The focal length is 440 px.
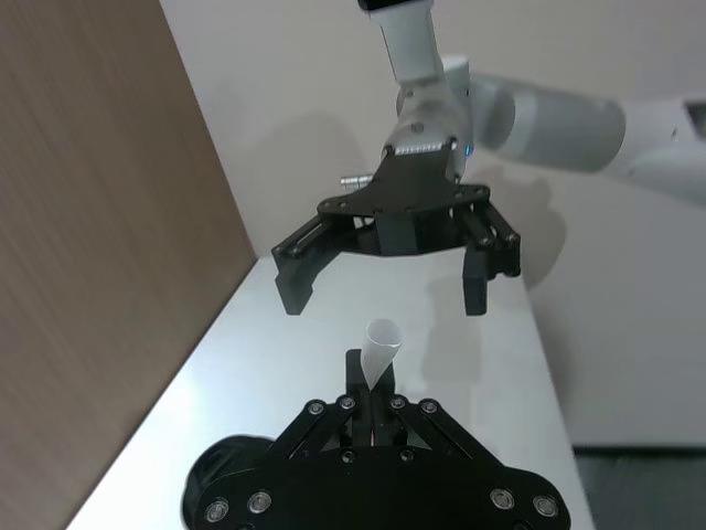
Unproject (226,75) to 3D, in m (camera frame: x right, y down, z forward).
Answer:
(-0.202, -0.309, 0.695)

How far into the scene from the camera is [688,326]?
2.712ft

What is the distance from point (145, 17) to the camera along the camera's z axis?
0.614 m

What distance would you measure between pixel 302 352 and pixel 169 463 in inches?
9.21

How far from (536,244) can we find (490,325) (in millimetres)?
205

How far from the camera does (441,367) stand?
0.588 metres

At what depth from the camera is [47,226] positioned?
1.491 feet

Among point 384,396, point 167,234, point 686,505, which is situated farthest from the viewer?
point 686,505

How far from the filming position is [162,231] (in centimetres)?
64.0

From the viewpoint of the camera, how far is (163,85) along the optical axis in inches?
25.65

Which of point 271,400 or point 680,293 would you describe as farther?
point 680,293

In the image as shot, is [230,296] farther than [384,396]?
Yes

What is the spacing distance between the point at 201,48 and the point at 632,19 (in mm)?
620

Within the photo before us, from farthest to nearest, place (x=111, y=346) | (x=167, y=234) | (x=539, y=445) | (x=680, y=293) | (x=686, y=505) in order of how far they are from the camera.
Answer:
1. (x=686, y=505)
2. (x=680, y=293)
3. (x=167, y=234)
4. (x=111, y=346)
5. (x=539, y=445)

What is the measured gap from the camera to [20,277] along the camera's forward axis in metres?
0.423

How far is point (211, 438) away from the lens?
0.521 metres

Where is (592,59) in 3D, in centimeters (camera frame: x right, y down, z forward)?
(33.8, -29.2, 60.3)

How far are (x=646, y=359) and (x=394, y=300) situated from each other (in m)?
0.558

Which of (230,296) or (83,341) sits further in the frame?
(230,296)

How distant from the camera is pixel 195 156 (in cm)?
73.3

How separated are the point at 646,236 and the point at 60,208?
86.8 cm

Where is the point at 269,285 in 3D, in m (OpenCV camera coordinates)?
(-0.170, 0.037, 0.901)

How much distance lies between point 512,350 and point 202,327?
49.5 centimetres
